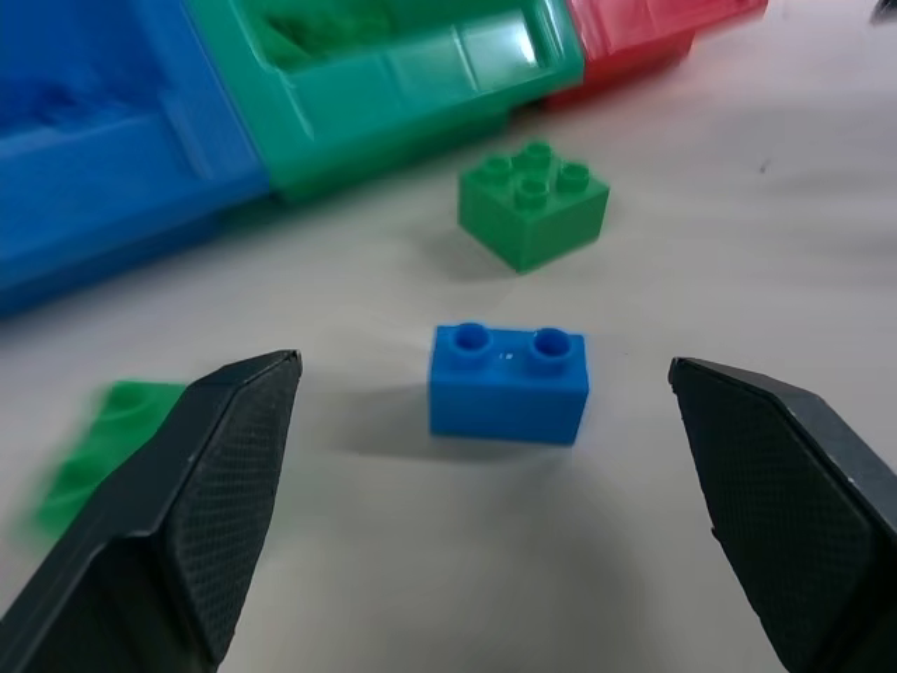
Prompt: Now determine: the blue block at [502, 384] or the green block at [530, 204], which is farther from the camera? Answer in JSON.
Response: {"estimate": "green block"}

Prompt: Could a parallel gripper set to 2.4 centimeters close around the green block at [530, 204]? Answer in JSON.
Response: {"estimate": false}

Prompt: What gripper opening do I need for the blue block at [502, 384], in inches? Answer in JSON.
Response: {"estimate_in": 1.2}

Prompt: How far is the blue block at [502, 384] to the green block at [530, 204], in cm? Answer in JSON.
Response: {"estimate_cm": 6.5}

